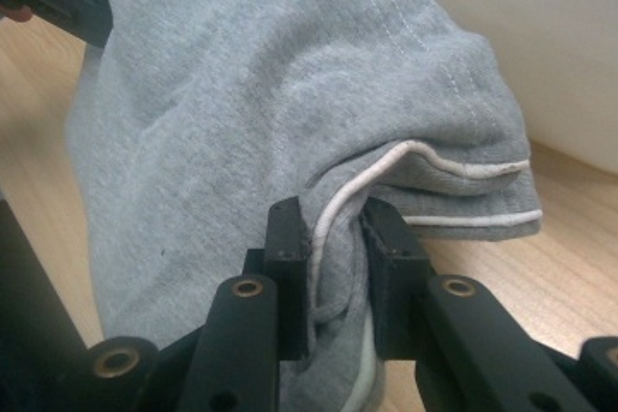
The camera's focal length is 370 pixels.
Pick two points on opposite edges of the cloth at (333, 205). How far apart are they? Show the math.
Actual size ~ 16.0 cm
Endpoints: (86, 205), (538, 205)
Apparent size = 538 - 86 = 452 px
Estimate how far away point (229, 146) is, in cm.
10.5
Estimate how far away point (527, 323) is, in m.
0.154
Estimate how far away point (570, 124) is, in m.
0.192
